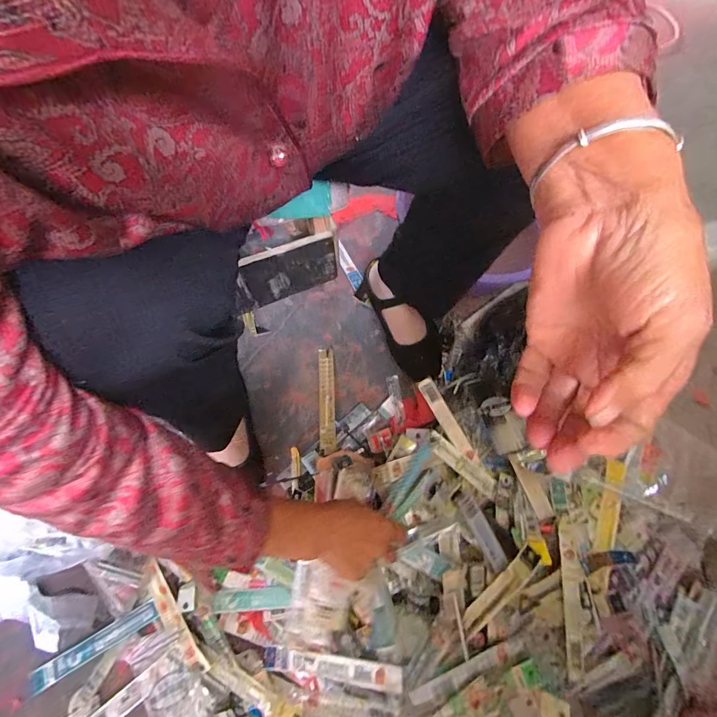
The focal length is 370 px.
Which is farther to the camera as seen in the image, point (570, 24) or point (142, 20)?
point (570, 24)

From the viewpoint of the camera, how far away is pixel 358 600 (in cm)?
45.5

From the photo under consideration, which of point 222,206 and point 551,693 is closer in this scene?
point 222,206

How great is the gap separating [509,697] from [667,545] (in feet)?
1.083

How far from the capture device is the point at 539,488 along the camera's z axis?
51.4cm

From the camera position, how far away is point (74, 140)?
131 millimetres

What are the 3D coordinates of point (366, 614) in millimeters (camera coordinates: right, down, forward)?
(10, 316, 451)

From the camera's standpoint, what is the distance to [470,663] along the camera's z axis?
425 millimetres

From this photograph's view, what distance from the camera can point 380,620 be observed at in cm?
43.9

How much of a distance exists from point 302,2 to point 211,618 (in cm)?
61.6

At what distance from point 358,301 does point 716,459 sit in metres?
0.644

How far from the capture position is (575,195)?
16.8 cm

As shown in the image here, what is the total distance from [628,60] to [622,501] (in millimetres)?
558

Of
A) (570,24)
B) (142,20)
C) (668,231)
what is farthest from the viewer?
(570,24)

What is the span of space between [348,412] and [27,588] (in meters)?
0.480

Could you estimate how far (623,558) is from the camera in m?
0.498

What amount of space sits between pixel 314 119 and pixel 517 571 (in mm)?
513

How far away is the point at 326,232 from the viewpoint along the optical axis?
53.9 centimetres

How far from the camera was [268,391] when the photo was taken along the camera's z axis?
0.619 metres

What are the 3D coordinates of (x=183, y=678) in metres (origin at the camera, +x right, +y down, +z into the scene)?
(-0.217, 0.396, 0.454)

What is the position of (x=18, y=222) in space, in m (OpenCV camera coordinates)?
(-0.118, -0.047, 0.127)

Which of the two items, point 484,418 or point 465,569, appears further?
point 484,418

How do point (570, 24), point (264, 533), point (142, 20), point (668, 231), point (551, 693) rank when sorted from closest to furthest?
point (142, 20)
point (668, 231)
point (570, 24)
point (264, 533)
point (551, 693)
